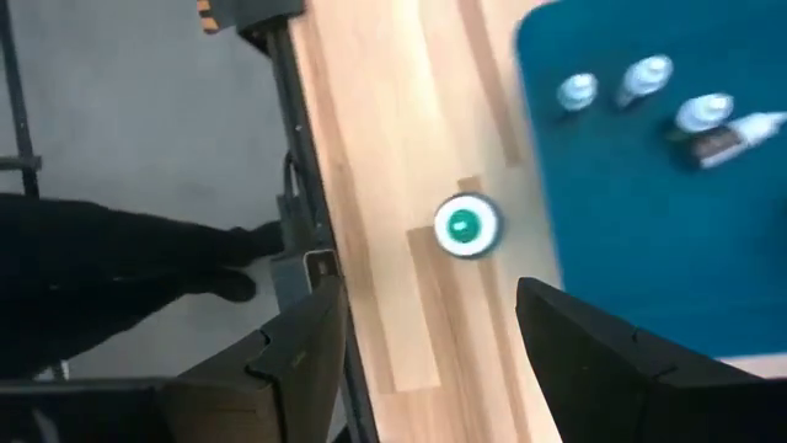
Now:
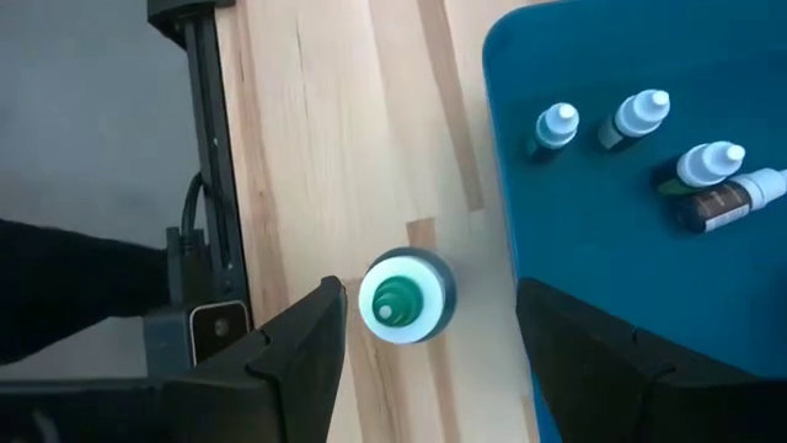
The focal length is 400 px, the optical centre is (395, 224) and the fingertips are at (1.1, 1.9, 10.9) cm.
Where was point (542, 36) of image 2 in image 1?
[560, 24]
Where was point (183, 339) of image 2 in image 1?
[301, 274]
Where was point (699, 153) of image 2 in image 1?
[690, 105]
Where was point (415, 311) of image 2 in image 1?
[475, 233]
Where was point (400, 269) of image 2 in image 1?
[464, 204]
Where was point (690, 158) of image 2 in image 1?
[683, 109]
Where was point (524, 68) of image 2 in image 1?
[548, 48]
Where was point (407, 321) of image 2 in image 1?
[471, 238]
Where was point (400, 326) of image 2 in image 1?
[465, 241]
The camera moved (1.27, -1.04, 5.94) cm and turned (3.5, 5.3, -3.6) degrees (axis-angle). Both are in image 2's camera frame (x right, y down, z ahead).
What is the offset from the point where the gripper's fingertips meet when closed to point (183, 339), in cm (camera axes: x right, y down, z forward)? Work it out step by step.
Same point in image 1: (301, 274)
Lens distortion: small
Corrected for the turn = (301, 274) rotated by (-3.5, -5.3, 3.6) degrees = (256, 293)
Shift in x = 256 - 183 = 73 px
Pixels from centre = 256 - 395 = -139 px
Depth = (focal length · move right - pixels from centre · move ahead) / shift = (400 · 1.27 - (-139) · 5.94) / 73 = (508 - (-825.66)) / 73 = 1333.66 / 73 = 18.3 cm
Right of the camera = (x - centre x) · depth / focal length = (183 - 395) · 18.3 / 400 = -9.7 cm
Down from the camera = (y - centre y) · depth / focal length = (339 - 224) · 18.3 / 400 = 5.3 cm
Offset = (right, down, depth) - fingertips = (-9.7, 5.3, 18.3) - (1.1, 1.9, 10.9) = (-10.8, 3.4, 7.4) cm
If I closed now, would that point be between the fingertips? no
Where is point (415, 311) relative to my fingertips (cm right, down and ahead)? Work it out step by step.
Same point in image 1: (475, 233)
Lens distortion: small
Corrected for the turn = (475, 233) rotated by (-3.5, -5.3, 3.6) degrees = (436, 261)
Shift in y = 261 - 311 = -50 px
Pixels from centre = 261 - 224 = 37 px
Depth = (focal length · move down - pixels from centre · move ahead) / shift = (400 · (-1.04) - 37 · 5.94) / (-50) = (-416 - 219.78) / (-50) = -635.78 / (-50) = 12.7 cm
Right of the camera = (x - centre x) · depth / focal length = (415 - 395) · 12.7 / 400 = 0.6 cm
Down from the camera = (y - centre y) · depth / focal length = (311 - 224) · 12.7 / 400 = 2.8 cm
Offset = (right, down, depth) - fingertips = (0.6, 2.8, 12.7) - (1.1, 1.9, 10.9) = (-0.5, 0.9, 1.8) cm
If I closed now, would that point be between the fingertips? maybe
